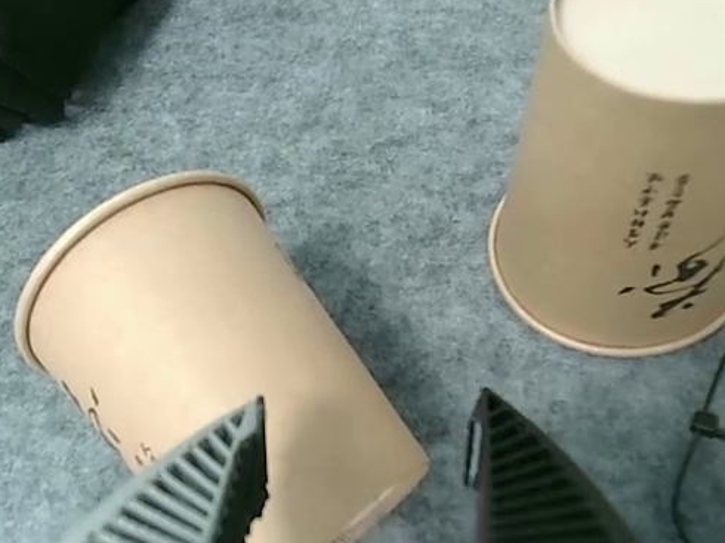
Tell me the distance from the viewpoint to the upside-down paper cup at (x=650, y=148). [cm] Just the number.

13.5

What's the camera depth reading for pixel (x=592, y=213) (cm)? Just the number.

15.6

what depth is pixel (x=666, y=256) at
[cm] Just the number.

15.9

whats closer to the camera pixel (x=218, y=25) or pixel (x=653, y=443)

pixel (x=653, y=443)

